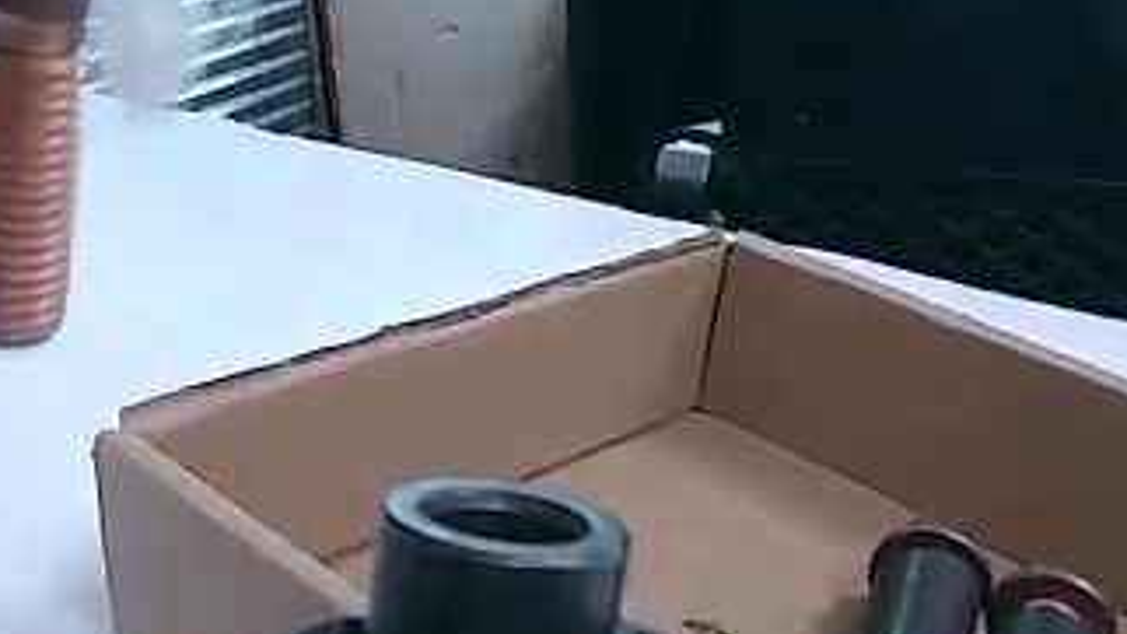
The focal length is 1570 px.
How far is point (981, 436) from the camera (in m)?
0.284
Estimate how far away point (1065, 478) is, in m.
0.273
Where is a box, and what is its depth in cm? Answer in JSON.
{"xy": [743, 397], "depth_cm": 32.3}
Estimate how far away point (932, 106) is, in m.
0.666
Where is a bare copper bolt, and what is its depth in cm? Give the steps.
Pixel: (19, 82)
Edge pixels: (9, 346), (27, 20)
Span in pixels = sqrt((27 - 9)^2 + (346 - 20)^2) = 326 px
Real span ≈ 2.7 cm
Depth = focal length * real span / span in pixels = 1570 * 2.7 / 326 = 13.0 cm
